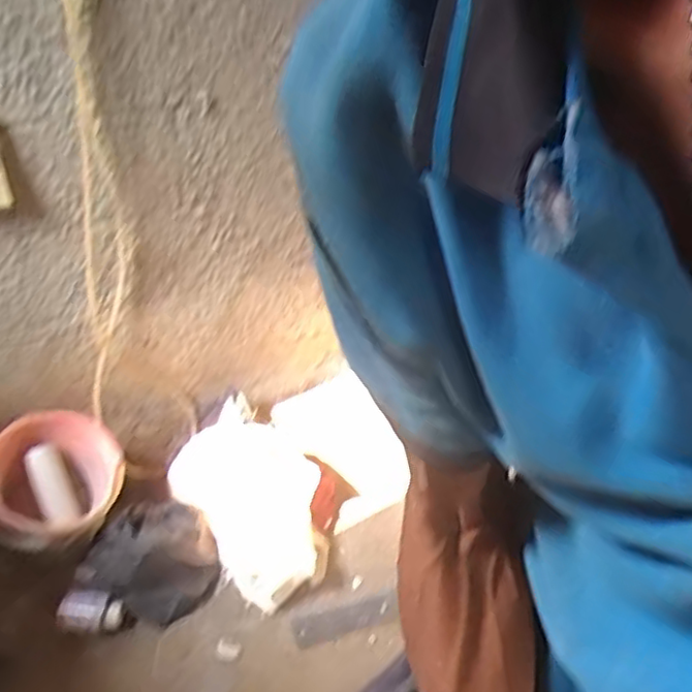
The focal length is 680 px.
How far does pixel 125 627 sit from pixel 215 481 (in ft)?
1.109

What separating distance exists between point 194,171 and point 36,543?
30.94 inches

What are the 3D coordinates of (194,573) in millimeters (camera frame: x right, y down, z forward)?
(-305, 460, 1375)

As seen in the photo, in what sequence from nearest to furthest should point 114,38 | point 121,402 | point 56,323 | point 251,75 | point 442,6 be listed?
point 442,6 < point 114,38 < point 251,75 < point 56,323 < point 121,402

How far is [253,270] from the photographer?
62.01 inches

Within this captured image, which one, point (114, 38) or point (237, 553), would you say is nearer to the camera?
point (114, 38)

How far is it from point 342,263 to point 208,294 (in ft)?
4.453

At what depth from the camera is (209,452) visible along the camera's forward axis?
5.140ft

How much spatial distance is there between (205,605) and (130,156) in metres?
0.897

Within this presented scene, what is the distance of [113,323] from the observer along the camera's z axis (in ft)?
4.841

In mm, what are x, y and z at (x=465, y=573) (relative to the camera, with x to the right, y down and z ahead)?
(71, 135, 404)

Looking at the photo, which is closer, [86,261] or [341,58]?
[341,58]

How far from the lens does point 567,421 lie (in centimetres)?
21.3

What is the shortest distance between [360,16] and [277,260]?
1.403 m

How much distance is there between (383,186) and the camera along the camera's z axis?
0.720 ft

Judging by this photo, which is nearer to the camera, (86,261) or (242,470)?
(86,261)

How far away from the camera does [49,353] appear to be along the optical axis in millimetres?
1455

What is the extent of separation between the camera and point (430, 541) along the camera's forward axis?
40.2 cm

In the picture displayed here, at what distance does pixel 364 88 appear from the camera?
0.204m

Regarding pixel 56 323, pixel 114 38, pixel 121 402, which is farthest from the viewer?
pixel 121 402

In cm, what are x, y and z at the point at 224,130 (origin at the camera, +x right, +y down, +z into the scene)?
(-23.6, -41.8, 132.3)

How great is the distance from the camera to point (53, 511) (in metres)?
1.384

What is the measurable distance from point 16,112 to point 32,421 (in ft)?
1.937
